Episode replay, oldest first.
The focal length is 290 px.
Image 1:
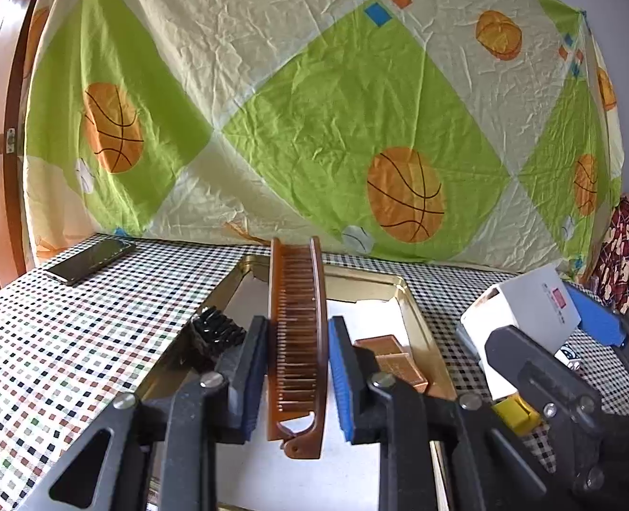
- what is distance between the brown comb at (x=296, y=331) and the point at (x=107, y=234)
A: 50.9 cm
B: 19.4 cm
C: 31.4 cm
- A
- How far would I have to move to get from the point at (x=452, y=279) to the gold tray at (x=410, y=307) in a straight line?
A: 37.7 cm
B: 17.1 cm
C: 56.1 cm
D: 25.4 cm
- D
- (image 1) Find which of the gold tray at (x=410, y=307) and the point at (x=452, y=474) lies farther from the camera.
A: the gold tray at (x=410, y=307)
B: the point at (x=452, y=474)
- A
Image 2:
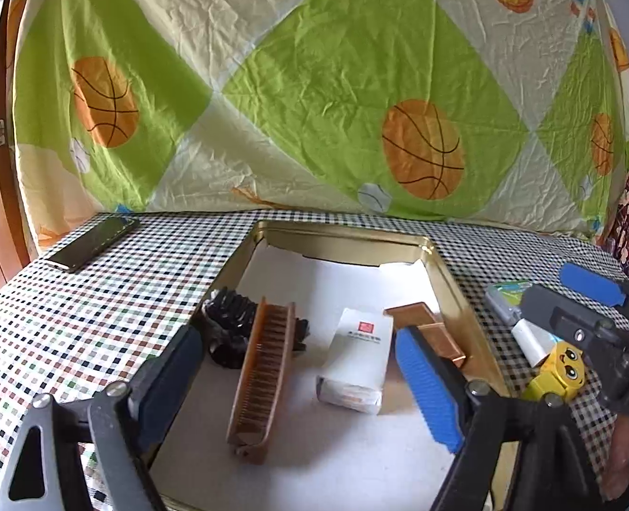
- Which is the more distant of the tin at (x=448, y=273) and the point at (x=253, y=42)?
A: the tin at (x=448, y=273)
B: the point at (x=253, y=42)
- B
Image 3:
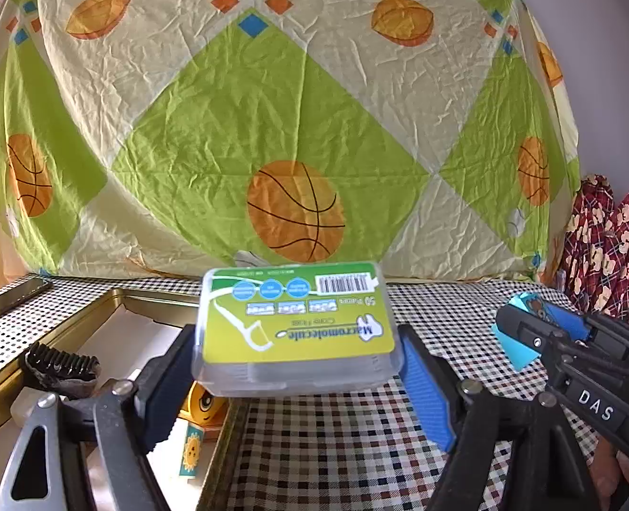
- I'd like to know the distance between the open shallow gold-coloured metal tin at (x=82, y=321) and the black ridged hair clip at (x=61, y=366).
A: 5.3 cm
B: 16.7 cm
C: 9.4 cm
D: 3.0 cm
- C
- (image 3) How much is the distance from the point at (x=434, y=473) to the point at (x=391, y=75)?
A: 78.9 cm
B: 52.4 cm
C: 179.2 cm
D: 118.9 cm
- B
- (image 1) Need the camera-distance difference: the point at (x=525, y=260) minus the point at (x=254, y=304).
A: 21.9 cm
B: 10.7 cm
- A
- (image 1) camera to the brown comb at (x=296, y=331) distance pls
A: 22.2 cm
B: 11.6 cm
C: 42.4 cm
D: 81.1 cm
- B
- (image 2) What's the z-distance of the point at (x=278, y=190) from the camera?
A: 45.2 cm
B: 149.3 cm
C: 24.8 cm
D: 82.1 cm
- A
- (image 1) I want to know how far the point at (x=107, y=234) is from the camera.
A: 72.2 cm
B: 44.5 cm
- B
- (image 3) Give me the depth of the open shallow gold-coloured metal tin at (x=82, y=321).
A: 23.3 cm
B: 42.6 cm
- A
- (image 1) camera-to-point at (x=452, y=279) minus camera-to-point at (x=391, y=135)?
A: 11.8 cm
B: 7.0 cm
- B
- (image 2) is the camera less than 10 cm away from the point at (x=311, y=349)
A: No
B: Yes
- A
